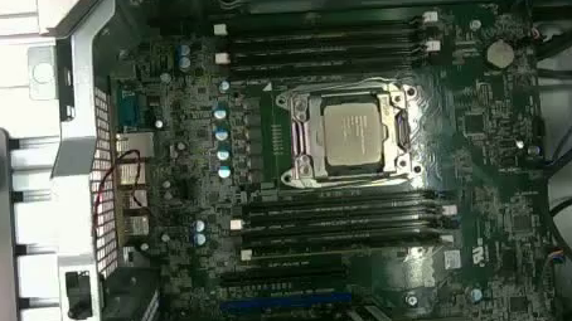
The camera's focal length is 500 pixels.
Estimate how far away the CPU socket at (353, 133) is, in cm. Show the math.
Physical span: about 8.4 cm
Opposite edges: (291, 138), (408, 130)
Span in the image = sqrt((408 - 291)^2 + (138 - 130)^2) = 117 px
Distance from the camera = focal length * physical span / span in the image = 500 * 8.4 / 117 = 35.9 cm
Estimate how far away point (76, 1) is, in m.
0.21
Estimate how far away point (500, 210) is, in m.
0.36
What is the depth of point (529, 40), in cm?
36.3
